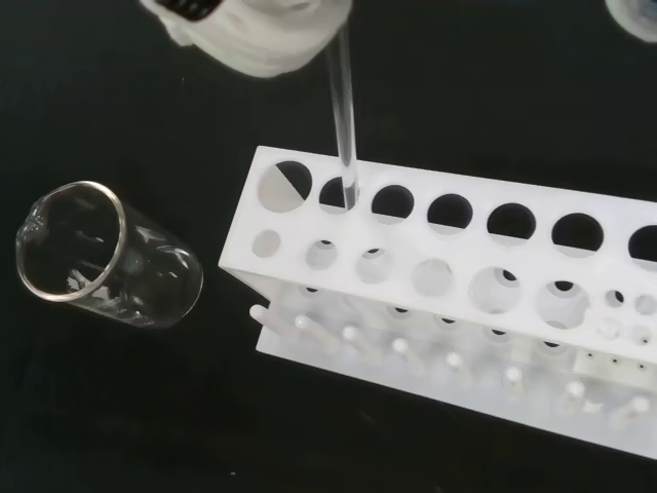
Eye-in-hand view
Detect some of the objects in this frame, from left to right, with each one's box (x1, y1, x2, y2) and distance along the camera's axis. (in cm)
clear glass beaker: [16, 182, 203, 327], 39.4 cm
white test tube rack: [220, 147, 657, 458], 36.4 cm

